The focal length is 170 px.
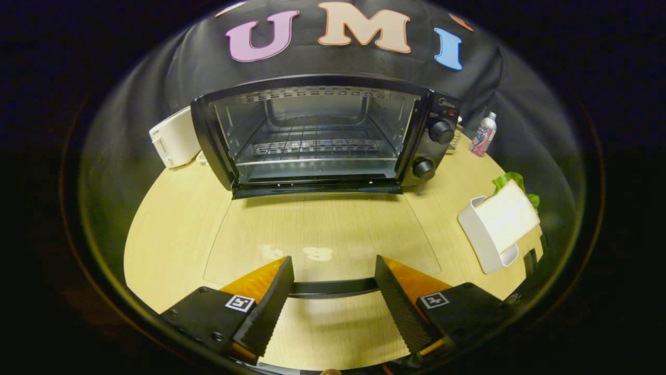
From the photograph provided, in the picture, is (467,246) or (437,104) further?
(467,246)

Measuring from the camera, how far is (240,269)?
17.2cm

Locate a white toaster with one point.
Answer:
[174, 137]

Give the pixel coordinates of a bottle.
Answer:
(483, 134)

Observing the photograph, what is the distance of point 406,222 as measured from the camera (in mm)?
230

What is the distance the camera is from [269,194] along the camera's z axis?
0.23m

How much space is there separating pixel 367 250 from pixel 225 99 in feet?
0.87

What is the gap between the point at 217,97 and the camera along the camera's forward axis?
0.391 feet

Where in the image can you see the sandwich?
[508,216]

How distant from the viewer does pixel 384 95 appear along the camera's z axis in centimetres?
15.6

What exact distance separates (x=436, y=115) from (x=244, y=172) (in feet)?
0.91

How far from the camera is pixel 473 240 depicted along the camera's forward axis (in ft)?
0.62

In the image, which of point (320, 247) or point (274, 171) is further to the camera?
point (274, 171)

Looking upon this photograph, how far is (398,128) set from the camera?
21.7cm

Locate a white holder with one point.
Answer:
[482, 244]

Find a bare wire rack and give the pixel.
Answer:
[312, 145]

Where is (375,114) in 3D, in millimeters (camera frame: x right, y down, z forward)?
(78, -182, 301)

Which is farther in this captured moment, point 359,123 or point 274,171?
point 359,123

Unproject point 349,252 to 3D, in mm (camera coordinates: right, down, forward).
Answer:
(16, 82, 198)

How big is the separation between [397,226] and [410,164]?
0.334ft

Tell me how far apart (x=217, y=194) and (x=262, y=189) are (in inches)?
4.50

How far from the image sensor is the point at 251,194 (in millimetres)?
227
